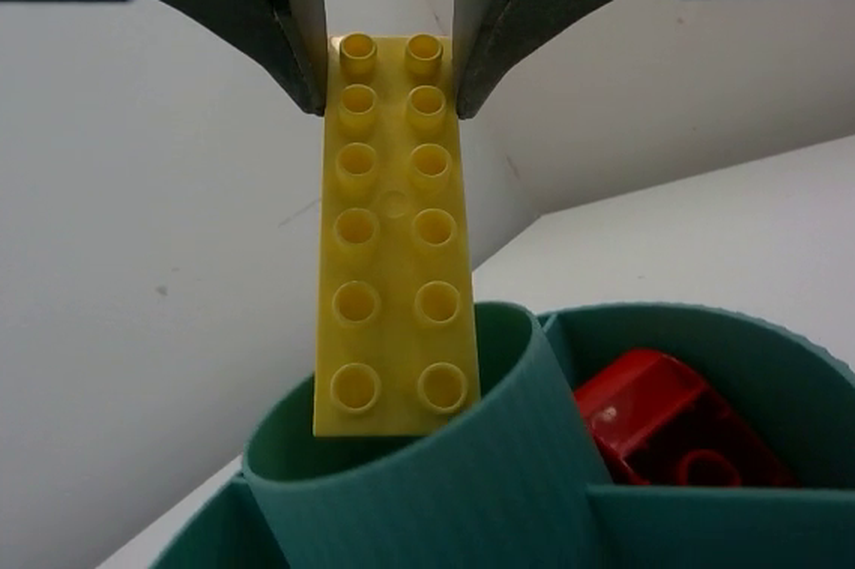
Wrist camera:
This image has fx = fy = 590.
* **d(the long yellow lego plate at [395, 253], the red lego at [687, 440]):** 3.3 inches
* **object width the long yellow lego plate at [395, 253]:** 1.1 inches
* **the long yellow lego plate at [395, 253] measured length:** 3.3 inches
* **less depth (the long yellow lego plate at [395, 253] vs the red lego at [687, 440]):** the long yellow lego plate
